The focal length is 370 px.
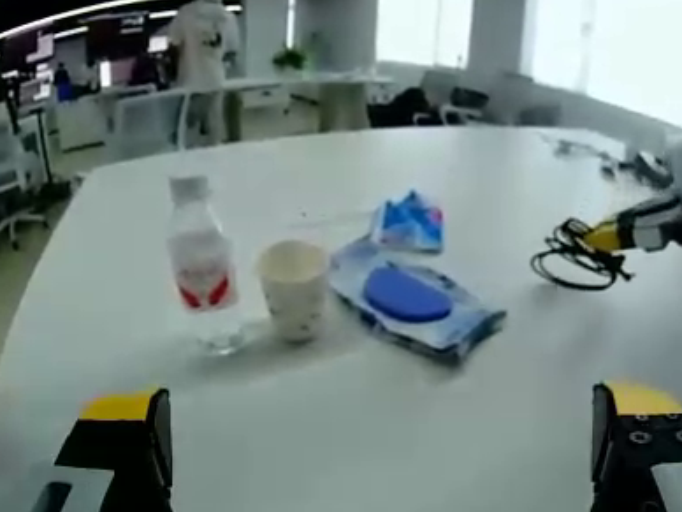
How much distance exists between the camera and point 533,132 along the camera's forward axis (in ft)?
4.54

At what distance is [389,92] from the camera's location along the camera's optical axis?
3.77 metres

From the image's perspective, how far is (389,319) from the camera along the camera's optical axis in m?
0.39

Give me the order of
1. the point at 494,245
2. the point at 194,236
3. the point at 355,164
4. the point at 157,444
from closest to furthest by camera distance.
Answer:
the point at 157,444 → the point at 194,236 → the point at 494,245 → the point at 355,164

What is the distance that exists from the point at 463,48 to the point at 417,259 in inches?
129.79

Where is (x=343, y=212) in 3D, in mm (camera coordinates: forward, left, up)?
(637, -5, 75)

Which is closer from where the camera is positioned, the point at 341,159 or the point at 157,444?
the point at 157,444

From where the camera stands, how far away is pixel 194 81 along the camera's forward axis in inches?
89.76

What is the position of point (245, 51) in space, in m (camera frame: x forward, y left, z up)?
(4.960, 1.515, 3.072)

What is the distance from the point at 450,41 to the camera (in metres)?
3.08

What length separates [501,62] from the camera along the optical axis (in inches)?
101.07

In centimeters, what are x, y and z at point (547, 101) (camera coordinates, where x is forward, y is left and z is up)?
(226.5, -150.7, 112.3)

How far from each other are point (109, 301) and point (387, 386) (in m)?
0.35

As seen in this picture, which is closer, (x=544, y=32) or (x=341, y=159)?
(x=341, y=159)

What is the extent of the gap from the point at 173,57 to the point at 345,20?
11.214 ft

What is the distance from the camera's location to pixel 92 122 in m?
3.93

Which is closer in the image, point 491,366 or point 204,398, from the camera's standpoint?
point 204,398

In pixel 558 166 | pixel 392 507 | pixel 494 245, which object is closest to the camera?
pixel 392 507

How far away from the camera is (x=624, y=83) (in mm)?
1682

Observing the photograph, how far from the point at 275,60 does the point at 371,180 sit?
3318 millimetres

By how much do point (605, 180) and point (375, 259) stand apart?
849 mm

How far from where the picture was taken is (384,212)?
0.61m

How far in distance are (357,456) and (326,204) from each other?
0.48m
